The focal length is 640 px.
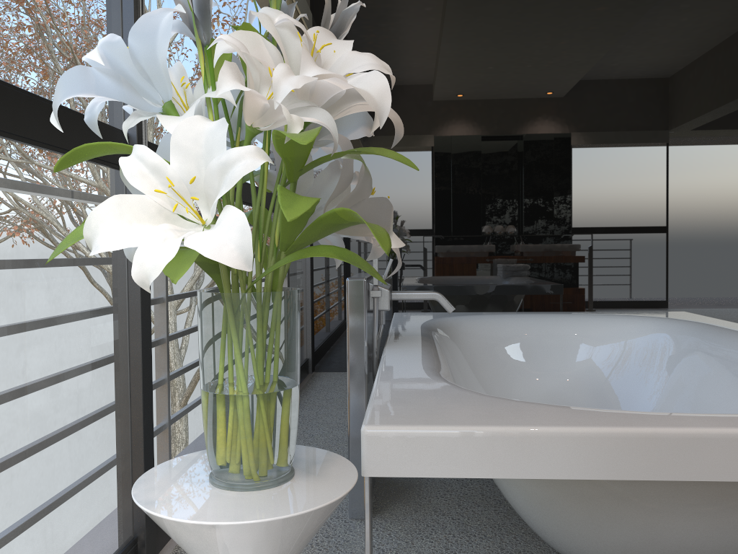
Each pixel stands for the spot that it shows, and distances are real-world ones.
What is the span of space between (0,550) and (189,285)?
8.43 m

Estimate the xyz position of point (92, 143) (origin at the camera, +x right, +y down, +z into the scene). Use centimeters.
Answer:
(-35, -16, 81)

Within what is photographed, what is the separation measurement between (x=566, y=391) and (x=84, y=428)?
1.85m

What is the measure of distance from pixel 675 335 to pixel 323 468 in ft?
6.61

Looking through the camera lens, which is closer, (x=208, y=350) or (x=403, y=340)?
(x=208, y=350)

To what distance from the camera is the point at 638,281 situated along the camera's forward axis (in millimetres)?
4062

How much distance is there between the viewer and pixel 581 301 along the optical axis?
13.4ft

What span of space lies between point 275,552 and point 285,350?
0.83 ft

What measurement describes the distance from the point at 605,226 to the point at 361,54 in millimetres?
3587

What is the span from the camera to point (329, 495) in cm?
82

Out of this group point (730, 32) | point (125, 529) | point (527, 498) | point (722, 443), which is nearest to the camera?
point (722, 443)

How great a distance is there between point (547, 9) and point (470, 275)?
1.75m

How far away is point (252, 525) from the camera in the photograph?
0.75 meters

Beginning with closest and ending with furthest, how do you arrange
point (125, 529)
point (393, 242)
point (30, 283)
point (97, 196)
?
1. point (393, 242)
2. point (30, 283)
3. point (125, 529)
4. point (97, 196)

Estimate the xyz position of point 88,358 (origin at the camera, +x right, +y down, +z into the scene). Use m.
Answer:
(-0.90, 0.28, 2.05)

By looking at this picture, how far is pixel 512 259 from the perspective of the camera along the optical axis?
13.5ft

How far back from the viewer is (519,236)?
13.5ft

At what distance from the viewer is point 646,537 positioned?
1291 mm

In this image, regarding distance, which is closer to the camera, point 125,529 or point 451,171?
point 125,529

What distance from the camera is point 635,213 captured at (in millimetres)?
4050

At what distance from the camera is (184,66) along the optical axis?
9.10 ft

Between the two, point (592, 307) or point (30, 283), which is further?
point (592, 307)

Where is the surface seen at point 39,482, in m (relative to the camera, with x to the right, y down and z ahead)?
(-0.96, 0.62, 1.87)
